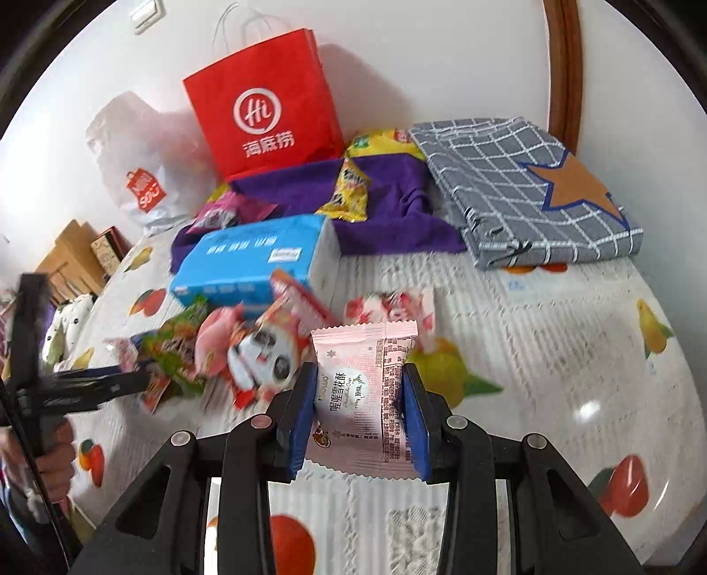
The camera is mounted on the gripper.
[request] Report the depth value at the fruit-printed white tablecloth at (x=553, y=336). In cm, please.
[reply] About 17.7 cm.
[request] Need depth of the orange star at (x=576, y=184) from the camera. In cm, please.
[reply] About 26.0 cm.
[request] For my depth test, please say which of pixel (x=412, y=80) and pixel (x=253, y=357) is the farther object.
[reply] Pixel (x=412, y=80).
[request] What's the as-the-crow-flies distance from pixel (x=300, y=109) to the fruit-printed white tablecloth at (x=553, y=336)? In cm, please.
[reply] About 43.7 cm.
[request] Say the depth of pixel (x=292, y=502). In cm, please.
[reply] About 13.5 cm.
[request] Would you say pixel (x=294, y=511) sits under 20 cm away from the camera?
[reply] Yes.
